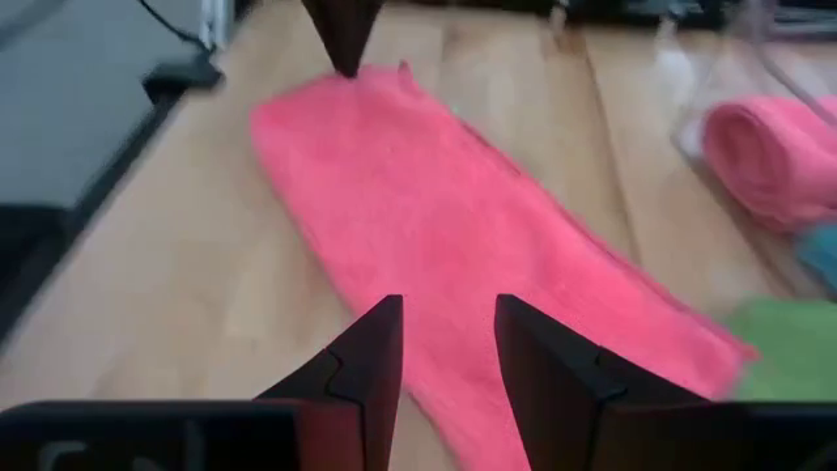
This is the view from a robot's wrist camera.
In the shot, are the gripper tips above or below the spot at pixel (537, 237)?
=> Below.
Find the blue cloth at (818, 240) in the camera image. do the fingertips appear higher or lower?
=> Lower.
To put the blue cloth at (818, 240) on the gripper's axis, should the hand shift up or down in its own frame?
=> down
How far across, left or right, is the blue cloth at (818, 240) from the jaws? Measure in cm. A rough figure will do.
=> right by 22
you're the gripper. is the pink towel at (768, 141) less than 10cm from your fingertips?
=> No.
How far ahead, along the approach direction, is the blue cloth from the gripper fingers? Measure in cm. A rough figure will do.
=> 13
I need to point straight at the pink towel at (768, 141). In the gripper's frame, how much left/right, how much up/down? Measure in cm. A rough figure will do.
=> right by 20, then up by 2
